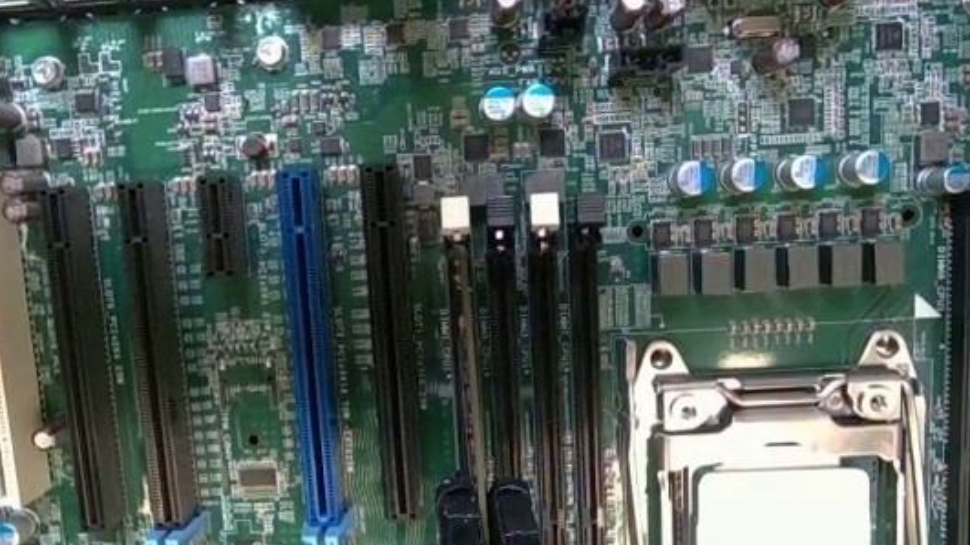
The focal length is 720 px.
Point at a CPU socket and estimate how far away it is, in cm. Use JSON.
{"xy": [780, 481], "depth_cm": 17.8}
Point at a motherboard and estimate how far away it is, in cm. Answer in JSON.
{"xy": [249, 271], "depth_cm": 18.5}
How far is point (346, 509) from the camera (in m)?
0.190
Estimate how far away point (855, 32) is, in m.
0.170
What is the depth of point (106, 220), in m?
0.186
